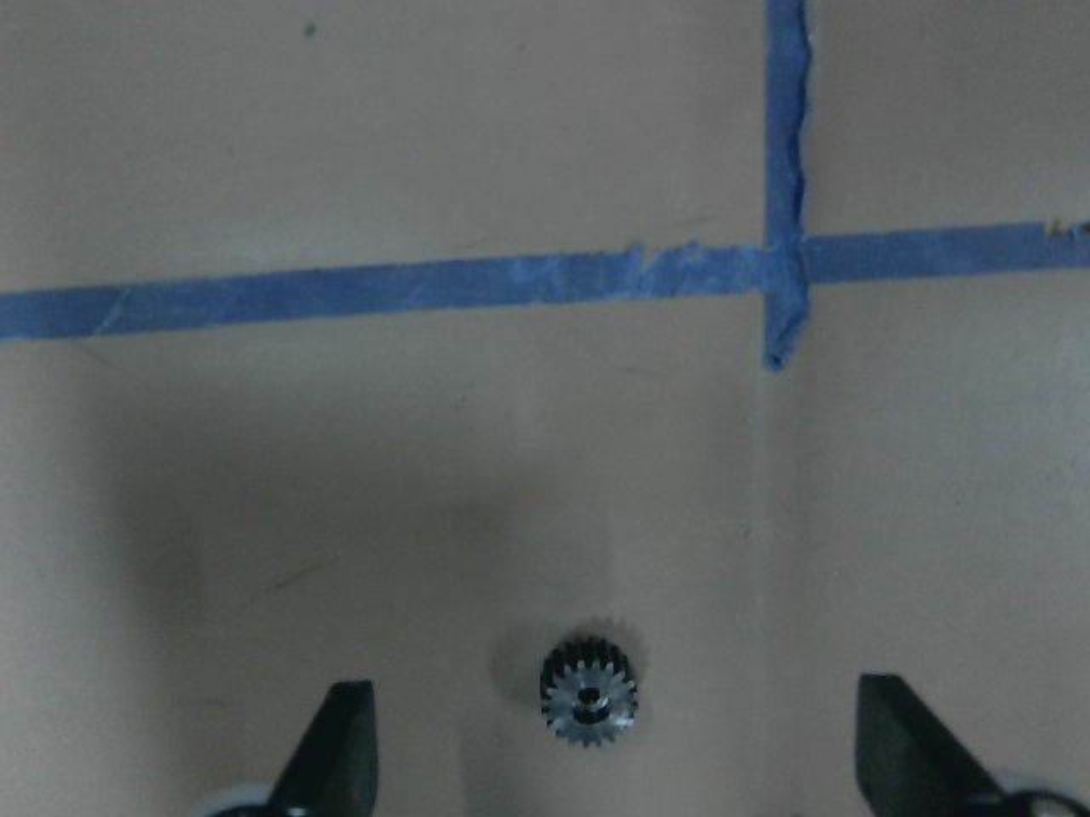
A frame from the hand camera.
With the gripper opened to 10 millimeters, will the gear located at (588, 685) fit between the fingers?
No
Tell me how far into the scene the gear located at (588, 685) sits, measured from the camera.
About 6.9 inches
